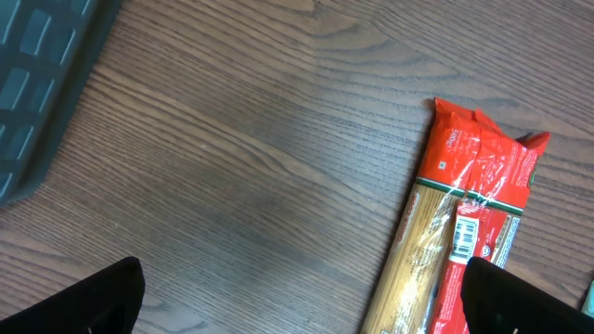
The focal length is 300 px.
(1) Depth to pixel (411, 201), please. Answer in m. Round it.
Solution: 0.24 meters
(2) Depth to pixel (181, 89), please. Answer in m. Round it.
Solution: 0.25 meters
(3) Depth to pixel (500, 71), please. Answer in m. Round it.
Solution: 0.25 meters
(4) Depth to pixel (540, 131), please. Answer in m. Round it.
Solution: 0.25 meters
(5) Depth to pixel (384, 36), please. Answer in m. Round it.
Solution: 0.25 meters
(6) Depth to pixel (380, 259), please. Answer in m. Round it.
Solution: 0.26 meters
(7) What depth would a depth sensor at the camera report for pixel (206, 221) (m)? Round it.
Solution: 0.26 meters
(8) Find the real distance, not the image one, between pixel (206, 221) and pixel (540, 131). Answer in m. Round it.
Solution: 0.29 meters
